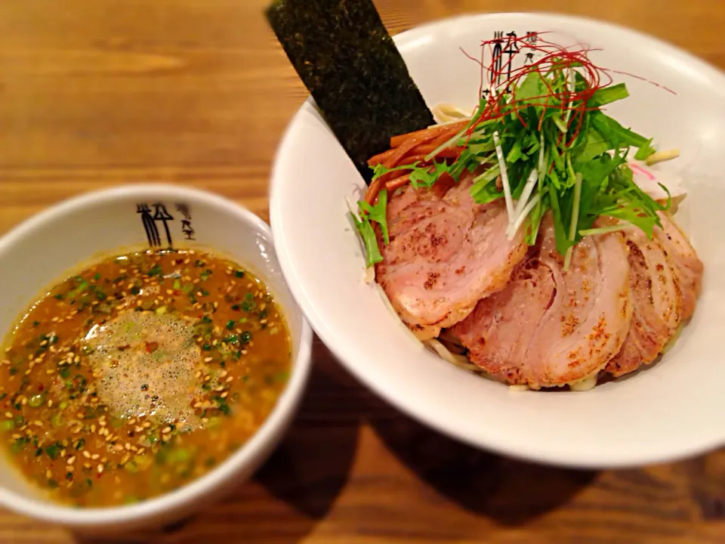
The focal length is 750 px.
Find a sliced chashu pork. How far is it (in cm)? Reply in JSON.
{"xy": [554, 314], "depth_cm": 33.7}
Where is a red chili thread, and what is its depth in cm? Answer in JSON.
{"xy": [543, 68], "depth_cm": 36.9}
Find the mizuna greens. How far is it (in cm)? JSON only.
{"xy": [534, 155], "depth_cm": 33.5}
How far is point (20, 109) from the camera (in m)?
0.515
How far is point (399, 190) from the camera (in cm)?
36.9
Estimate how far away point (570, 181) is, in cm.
32.5
